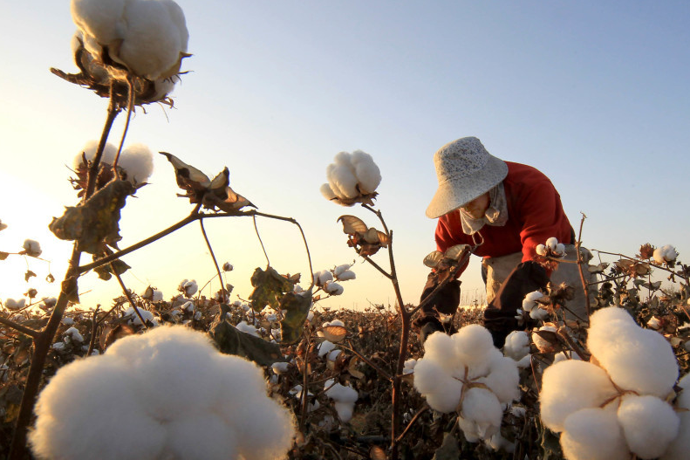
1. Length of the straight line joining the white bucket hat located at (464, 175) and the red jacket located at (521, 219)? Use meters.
0.307 m
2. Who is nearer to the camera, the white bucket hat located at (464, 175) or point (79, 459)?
Point (79, 459)
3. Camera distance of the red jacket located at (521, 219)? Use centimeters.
201.8 cm
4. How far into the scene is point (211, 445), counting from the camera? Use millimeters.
540 mm
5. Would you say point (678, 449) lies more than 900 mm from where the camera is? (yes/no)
No
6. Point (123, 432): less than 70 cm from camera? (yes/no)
Yes
